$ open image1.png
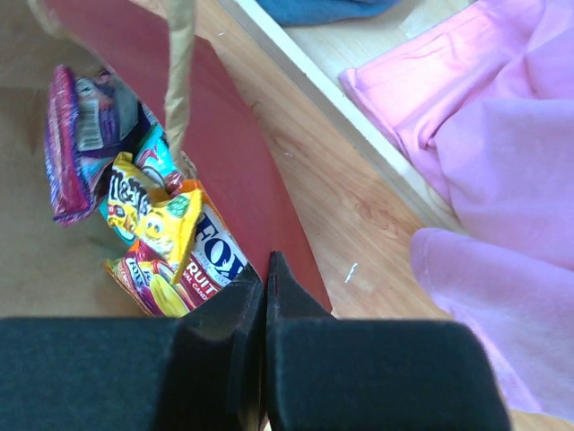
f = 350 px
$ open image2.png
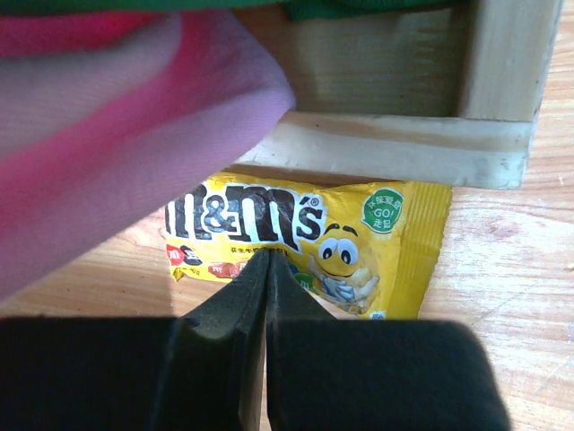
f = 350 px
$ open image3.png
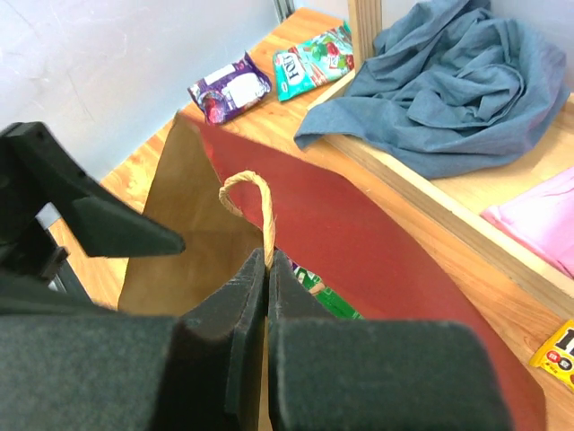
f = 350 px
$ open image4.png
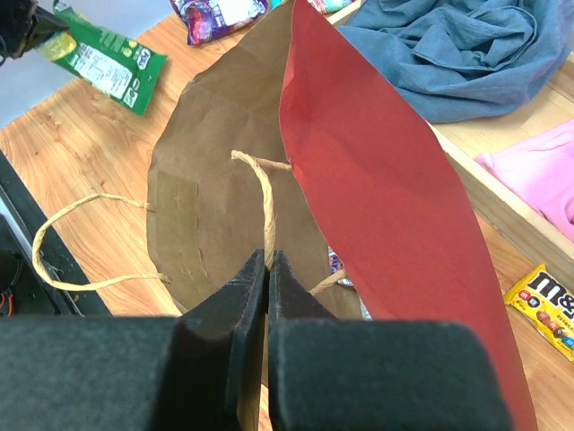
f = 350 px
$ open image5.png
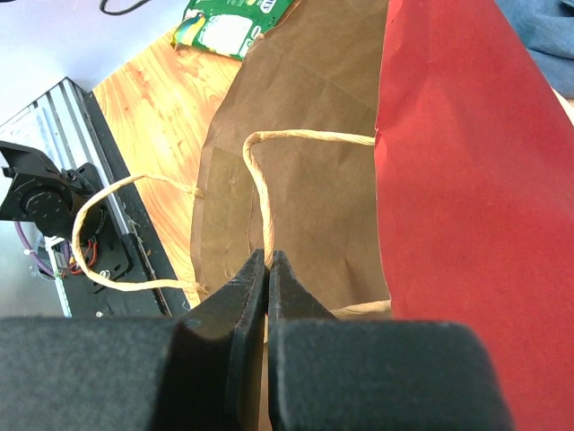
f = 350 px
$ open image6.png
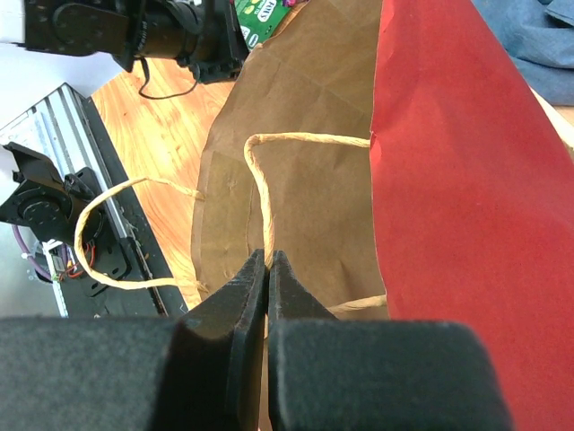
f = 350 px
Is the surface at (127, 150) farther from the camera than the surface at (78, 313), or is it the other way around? surface at (127, 150)
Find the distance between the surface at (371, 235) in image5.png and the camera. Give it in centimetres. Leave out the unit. 25.5
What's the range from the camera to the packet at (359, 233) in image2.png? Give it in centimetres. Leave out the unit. 12.5
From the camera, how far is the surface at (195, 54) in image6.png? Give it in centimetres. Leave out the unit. 38.7
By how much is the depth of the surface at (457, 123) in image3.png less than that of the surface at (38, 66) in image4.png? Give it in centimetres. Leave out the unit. 15.7
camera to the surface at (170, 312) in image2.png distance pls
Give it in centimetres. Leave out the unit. 19.5
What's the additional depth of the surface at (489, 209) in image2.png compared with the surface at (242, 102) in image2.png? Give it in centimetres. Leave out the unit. 4.0
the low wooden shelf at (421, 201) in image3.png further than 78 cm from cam no
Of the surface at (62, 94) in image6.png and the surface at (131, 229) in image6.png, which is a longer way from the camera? surface at (62, 94) in image6.png
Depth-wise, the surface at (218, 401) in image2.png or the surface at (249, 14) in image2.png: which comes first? surface at (218, 401) in image2.png
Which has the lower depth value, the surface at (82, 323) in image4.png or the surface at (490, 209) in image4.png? surface at (82, 323) in image4.png
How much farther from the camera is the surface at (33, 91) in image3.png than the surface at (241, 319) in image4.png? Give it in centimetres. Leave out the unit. 49.7
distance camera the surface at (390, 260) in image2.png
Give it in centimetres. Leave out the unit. 12.5
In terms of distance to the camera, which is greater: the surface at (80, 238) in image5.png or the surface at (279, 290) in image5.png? surface at (80, 238) in image5.png
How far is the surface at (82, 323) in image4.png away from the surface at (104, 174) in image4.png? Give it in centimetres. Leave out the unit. 53.9
